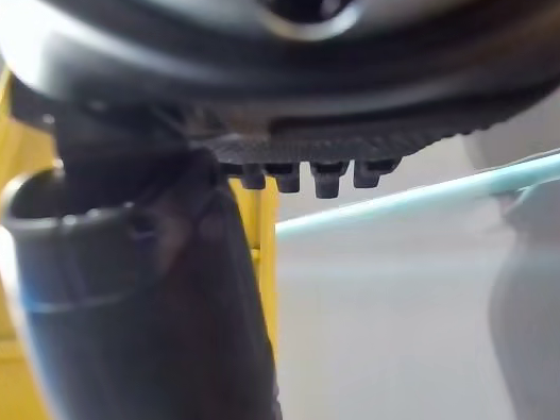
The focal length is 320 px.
The z-distance from the camera to pixel column 352, row 100 is sixty millimetres.
Given pixel column 247, row 246 and pixel column 43, row 320, the farther one from the lens is pixel column 247, row 246.
Comparing pixel column 0, row 262 with pixel column 250, row 368, the object at greater depth is pixel column 0, row 262.
Seen from the camera, pixel column 525, row 80 lies at a depth of sixty-two millimetres.
Pixel column 247, row 287 appears at a camera distance of sixty-six millimetres.
Pixel column 0, row 262 and pixel column 250, row 368 are ninety-seven millimetres apart.
The 3D distance between pixel column 43, row 320 and pixel column 352, row 100 comes to sixty-three millimetres.
